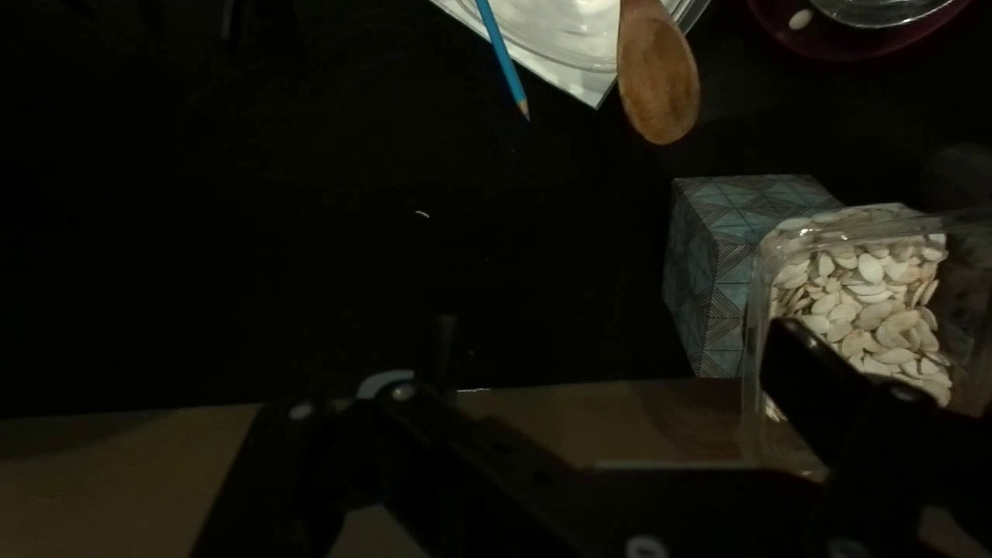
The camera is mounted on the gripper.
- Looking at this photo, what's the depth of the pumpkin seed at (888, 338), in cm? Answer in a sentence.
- The camera is 35.3 centimetres from the pumpkin seed at (888, 338).
